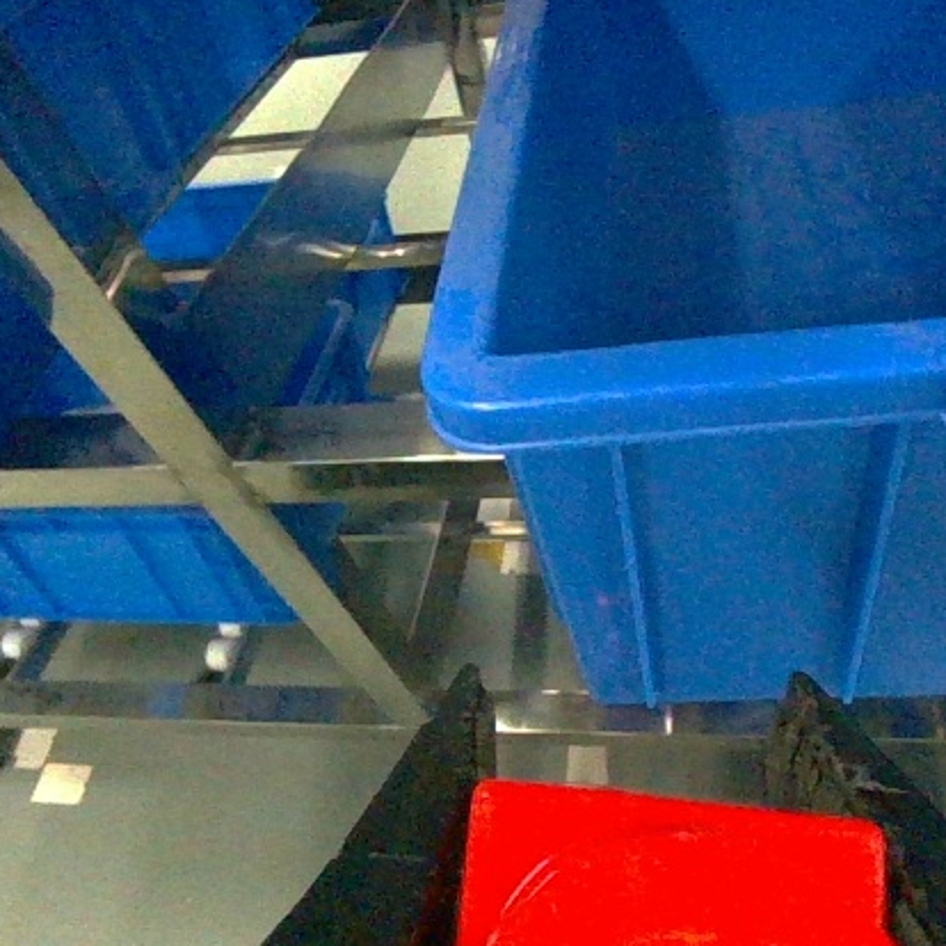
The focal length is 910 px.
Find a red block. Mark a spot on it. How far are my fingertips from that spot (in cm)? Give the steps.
Where the fingertips would meet: at (623, 694), depth ~ 10.1 cm
Red block: at (611, 903), depth ~ 6.4 cm
Forward = object depth - fingertip depth = 6.4 - 10.1 = -3.7 cm
Right of the fingertips ~ -0.4 cm
Down from the fingertips ~ 0.6 cm
Total distance = sqrt(forward**2 + right**2 + down**2) = sqrt((-3.7)**2 + (-0.4)**2 + 0.6**2) = 3.8 cm
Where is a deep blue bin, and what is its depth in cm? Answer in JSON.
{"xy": [855, 401], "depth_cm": 19.4}
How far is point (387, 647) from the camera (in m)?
0.698
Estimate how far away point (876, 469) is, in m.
0.220
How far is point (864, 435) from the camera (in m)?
0.214
